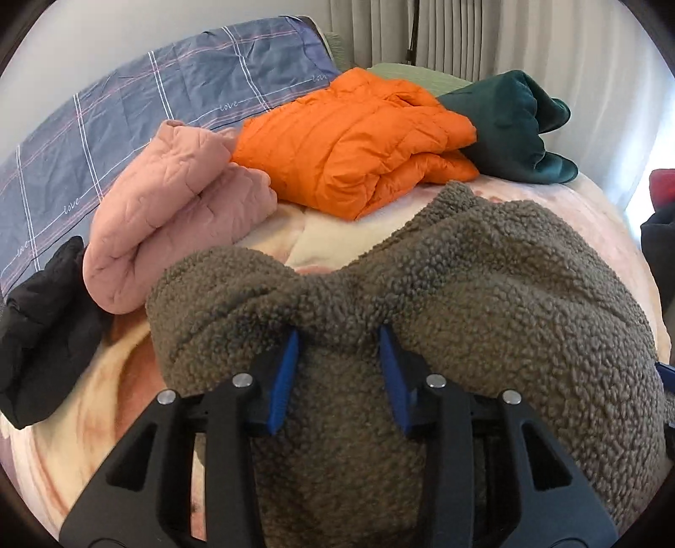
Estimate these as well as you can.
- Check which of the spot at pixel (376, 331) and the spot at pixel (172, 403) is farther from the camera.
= spot at pixel (376, 331)
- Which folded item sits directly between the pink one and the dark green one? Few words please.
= the orange puffy one
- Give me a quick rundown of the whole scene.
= Black grippers with blue inner tips are holding up a thick grey-brown fleece over a bed with a light patterned cover. Behind it are folded or bundled items in black, pink, orange and dark green. A blue-grey pillow or cloth with white lines is at the back left, with pale curtains at the back right.
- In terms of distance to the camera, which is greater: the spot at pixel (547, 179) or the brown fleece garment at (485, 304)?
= spot at pixel (547, 179)
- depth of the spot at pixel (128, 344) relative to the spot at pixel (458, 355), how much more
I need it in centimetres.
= 7.4
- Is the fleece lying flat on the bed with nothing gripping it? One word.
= No
